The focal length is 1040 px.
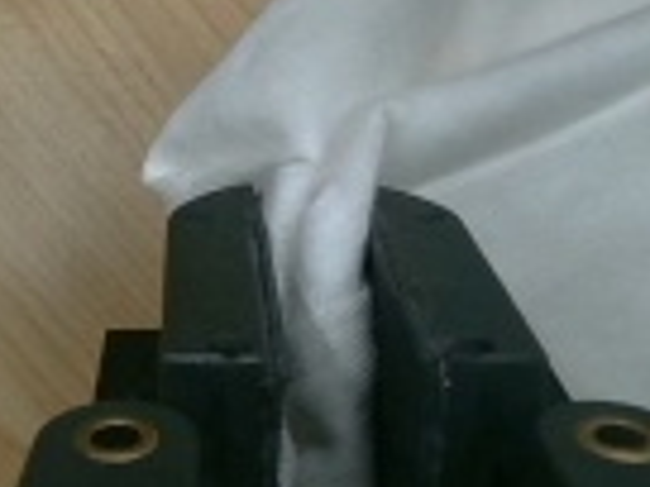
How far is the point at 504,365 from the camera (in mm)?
76

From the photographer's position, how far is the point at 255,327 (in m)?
0.080

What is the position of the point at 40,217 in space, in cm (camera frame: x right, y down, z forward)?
(-5.6, -0.5, 20.1)

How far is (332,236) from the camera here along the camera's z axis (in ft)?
0.321

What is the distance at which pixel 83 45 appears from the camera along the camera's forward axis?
0.735ft

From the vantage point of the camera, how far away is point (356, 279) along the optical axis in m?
0.096

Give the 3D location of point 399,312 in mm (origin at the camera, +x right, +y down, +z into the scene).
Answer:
(6, 6, 85)

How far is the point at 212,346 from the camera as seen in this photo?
77mm

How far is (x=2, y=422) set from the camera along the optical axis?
17.9cm

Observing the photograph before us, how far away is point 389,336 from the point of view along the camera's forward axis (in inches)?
3.48

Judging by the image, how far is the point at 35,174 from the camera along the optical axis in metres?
0.206
